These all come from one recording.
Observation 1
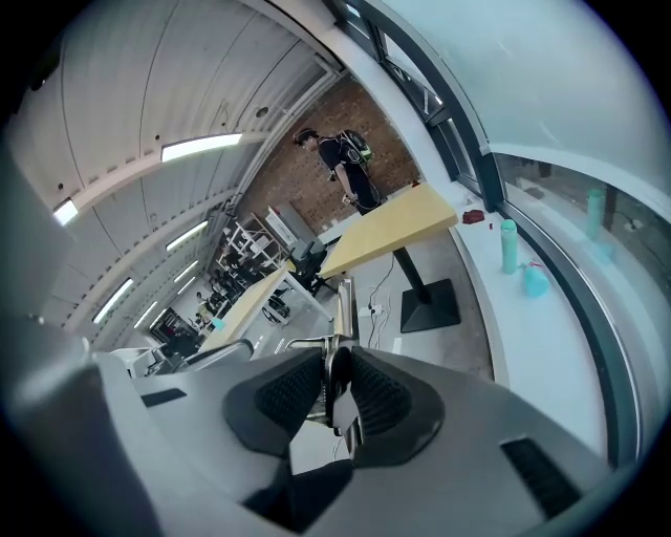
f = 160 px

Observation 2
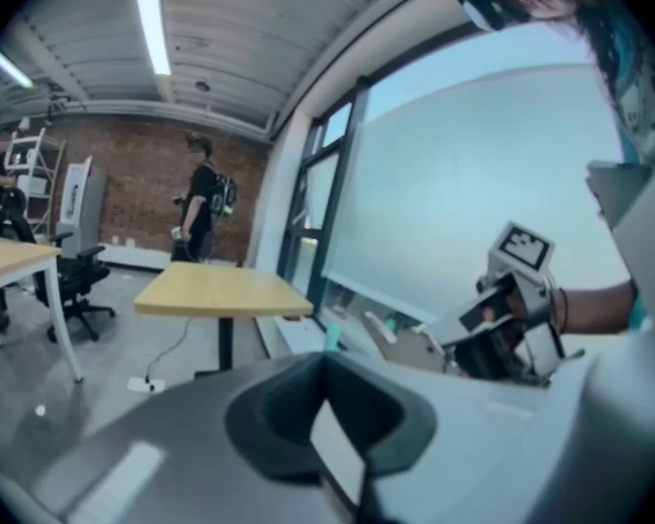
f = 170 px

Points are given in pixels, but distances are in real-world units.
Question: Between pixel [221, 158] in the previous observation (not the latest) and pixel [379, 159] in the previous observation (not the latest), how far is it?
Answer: 9.9 ft

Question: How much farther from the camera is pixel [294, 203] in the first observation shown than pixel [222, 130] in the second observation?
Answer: 4.2 ft

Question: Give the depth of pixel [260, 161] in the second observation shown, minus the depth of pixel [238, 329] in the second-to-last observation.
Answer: 5.9 ft

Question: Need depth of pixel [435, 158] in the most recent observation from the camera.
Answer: 2.4 ft

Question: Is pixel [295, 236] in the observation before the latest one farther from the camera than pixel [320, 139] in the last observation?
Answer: yes

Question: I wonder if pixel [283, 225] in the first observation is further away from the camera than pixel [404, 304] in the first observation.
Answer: yes

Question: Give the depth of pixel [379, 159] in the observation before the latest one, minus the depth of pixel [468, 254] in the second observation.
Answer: 6.2 ft

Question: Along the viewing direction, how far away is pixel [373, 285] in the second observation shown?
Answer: 3.3 ft

